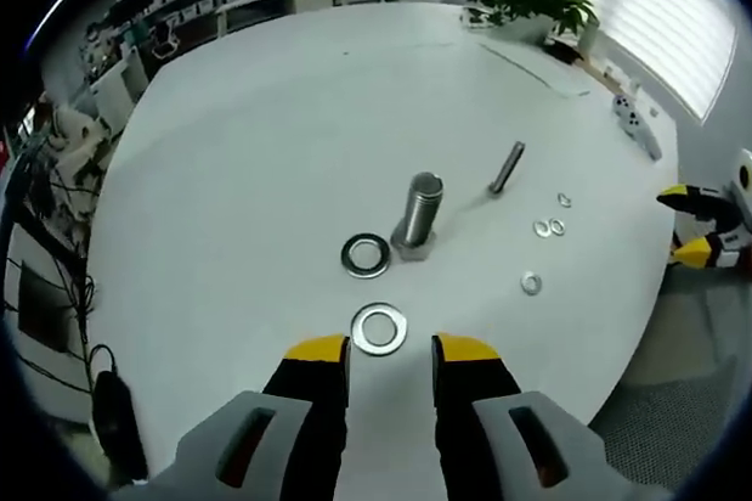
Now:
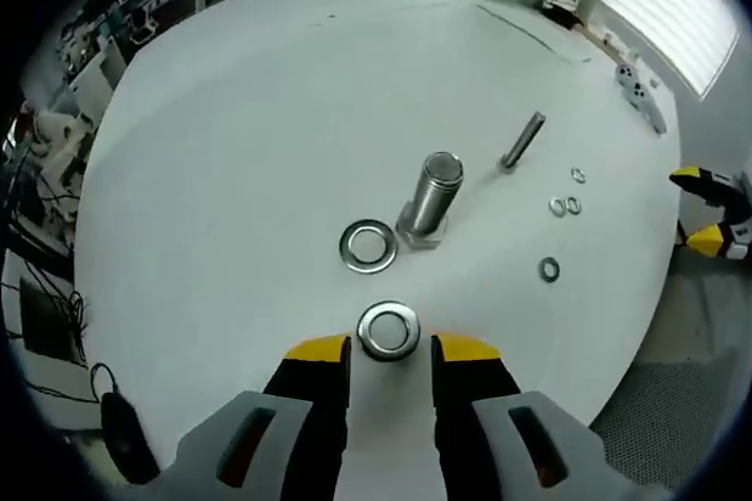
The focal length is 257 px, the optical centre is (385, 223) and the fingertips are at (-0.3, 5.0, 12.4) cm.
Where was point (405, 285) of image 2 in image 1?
[397, 290]
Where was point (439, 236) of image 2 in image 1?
[427, 249]
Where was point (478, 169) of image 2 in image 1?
[466, 195]
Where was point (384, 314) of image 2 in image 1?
[375, 314]
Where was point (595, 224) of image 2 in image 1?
[581, 245]
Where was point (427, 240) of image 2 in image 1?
[416, 251]
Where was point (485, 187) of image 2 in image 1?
[473, 210]
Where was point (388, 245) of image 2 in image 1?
[383, 255]
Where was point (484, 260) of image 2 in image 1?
[469, 273]
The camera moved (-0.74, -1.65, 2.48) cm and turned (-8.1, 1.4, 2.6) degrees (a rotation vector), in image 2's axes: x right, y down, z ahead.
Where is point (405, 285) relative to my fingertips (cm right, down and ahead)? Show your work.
Match in image 1: (397, 290)
Lens distortion: small
Without the rotation = (397, 290) rotated by (8.1, -1.4, -2.6) degrees = (393, 252)
Disparity in y = 252 - 285 = -33 px
Pixels from centre = 252 - 223 = 29 px
Depth = (focal length · move down - pixels from centre · move ahead) / disparity = (257 · (-1.65) - 29 · 2.48) / (-33) = (-424.05 - 71.92) / (-33) = -495.97 / (-33) = 15.0 cm
Right of the camera = (x - centre x) · depth / focal length = (405 - 385) · 15.0 / 257 = 1.2 cm
Down from the camera = (y - centre y) · depth / focal length = (285 - 223) · 15.0 / 257 = 3.6 cm
Offset = (right, down, depth) - fingertips = (1.2, 3.6, 15.0) - (-0.3, 5.0, 12.4) = (1.5, -1.4, 2.6) cm
Is that point where the fingertips would close? no
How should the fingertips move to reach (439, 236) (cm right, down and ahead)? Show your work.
Match in image 1: (427, 249)
Lens distortion: small
Without the rotation = (427, 249) rotated by (8.1, -1.4, -2.6) degrees = (421, 211)
Disparity in y = 211 - 236 = -25 px
Pixels from centre = 211 - 223 = -12 px
Depth = (focal length · move down - pixels from centre · move ahead) / disparity = (257 · (-1.65) - (-12) · 2.48) / (-25) = (-424.05 - (-29.76)) / (-25) = -394.29 / (-25) = 15.8 cm
Right of the camera = (x - centre x) · depth / focal length = (439 - 385) · 15.8 / 257 = 3.3 cm
Down from the camera = (y - centre y) · depth / focal length = (236 - 223) · 15.8 / 257 = 0.8 cm
Offset = (right, down, depth) - fingertips = (3.3, 0.8, 15.8) - (-0.3, 5.0, 12.4) = (3.6, -4.2, 3.4) cm
Is that point where the fingertips would close? no
